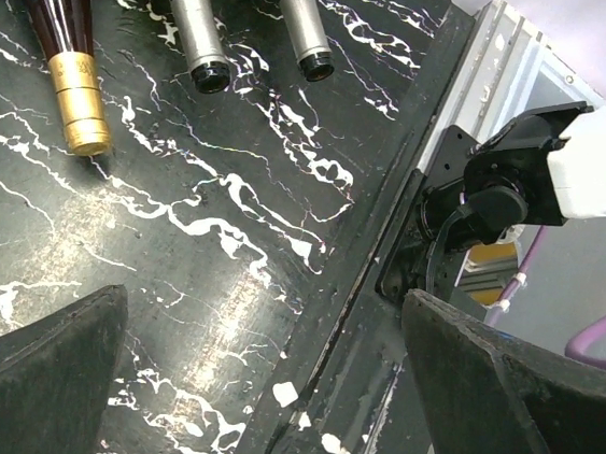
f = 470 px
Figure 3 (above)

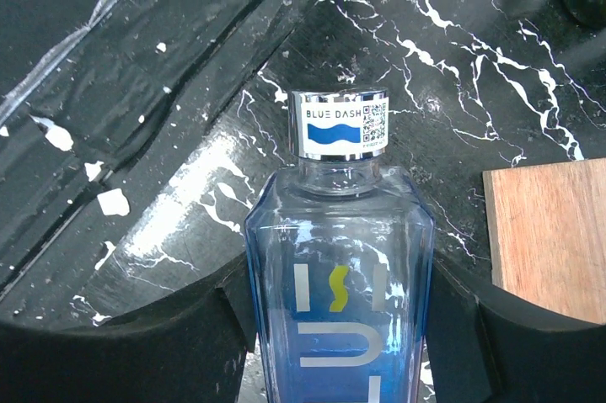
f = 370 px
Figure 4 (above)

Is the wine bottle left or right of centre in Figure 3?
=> left
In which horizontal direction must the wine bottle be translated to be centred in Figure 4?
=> left
